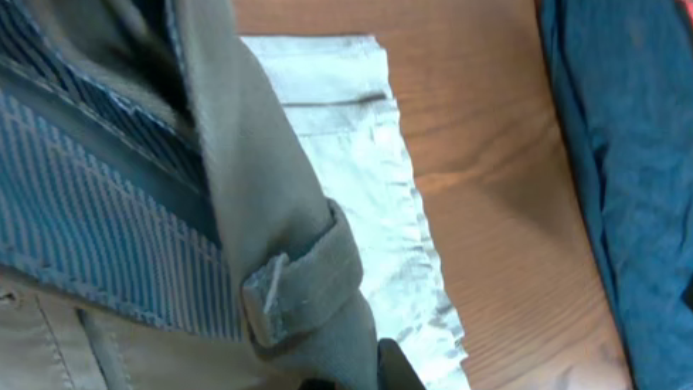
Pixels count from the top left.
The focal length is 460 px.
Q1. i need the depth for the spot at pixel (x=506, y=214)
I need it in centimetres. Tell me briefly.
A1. Along the camera's viewing axis, the spot at pixel (x=506, y=214) is 39.7 centimetres out.

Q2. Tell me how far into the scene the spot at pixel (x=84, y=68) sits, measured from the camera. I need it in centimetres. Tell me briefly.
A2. In camera coordinates, the spot at pixel (x=84, y=68) has a depth of 18.7 centimetres.

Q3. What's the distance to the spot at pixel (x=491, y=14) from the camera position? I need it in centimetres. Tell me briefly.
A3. The spot at pixel (x=491, y=14) is at a depth of 43.1 centimetres.

